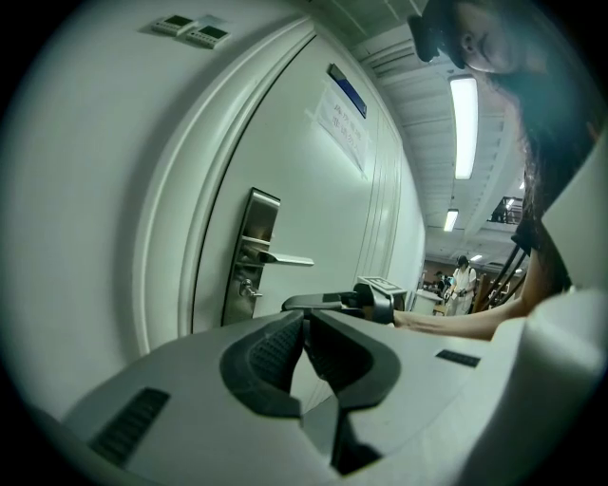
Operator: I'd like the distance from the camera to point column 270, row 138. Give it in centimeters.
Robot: Estimated at 27.9 cm.
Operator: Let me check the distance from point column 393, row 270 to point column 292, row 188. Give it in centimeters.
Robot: It comes to 105.9 cm.
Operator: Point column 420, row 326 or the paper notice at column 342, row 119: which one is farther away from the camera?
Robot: the paper notice at column 342, row 119
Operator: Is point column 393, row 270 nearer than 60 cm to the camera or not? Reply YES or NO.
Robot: NO
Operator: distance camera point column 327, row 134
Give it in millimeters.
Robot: About 392 mm.
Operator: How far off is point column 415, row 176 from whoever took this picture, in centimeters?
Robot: It's roughly 151.6 cm from the lens.
